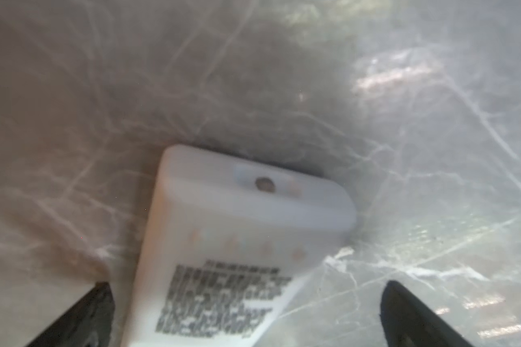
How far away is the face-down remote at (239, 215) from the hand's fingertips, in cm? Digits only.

4.9

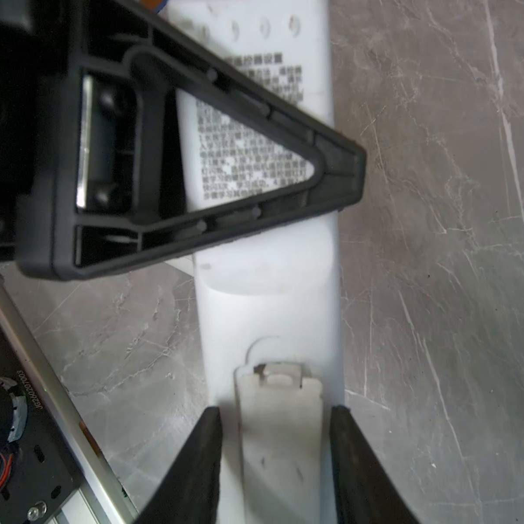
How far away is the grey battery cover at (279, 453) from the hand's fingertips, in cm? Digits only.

0.8

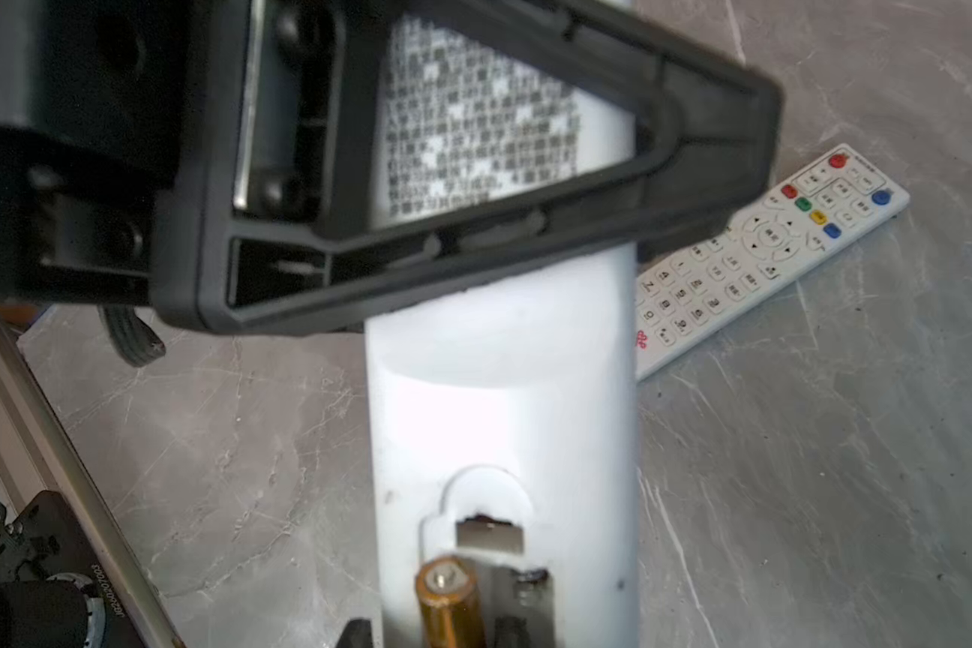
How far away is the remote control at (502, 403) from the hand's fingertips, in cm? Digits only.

4.6

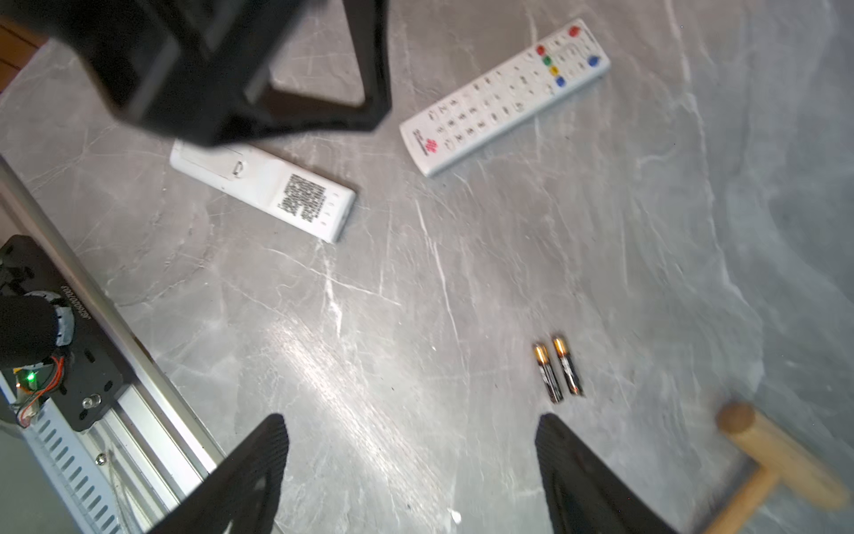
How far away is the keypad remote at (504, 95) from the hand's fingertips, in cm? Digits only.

25.4

